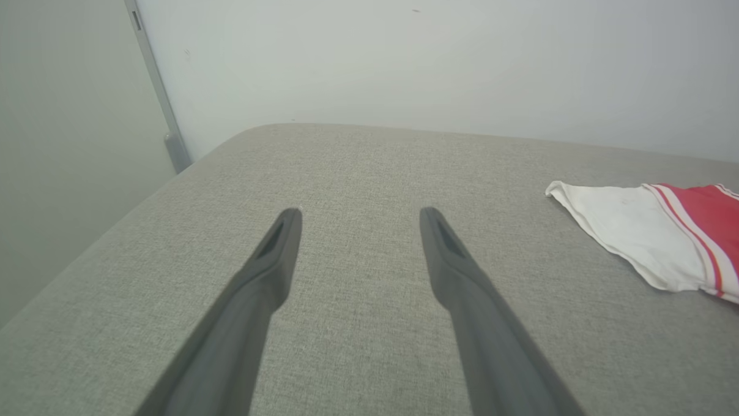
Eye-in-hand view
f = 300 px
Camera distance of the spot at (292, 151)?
About 16.2 in.
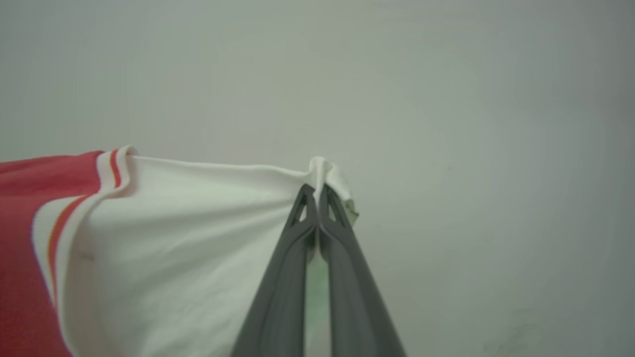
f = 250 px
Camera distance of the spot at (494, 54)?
About 13.6 in.
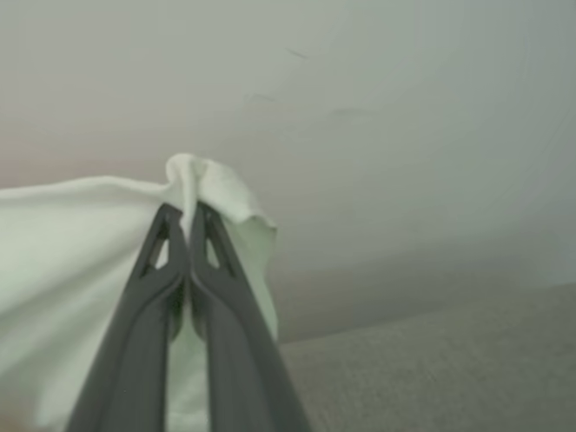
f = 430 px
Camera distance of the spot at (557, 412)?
About 8.4 in.
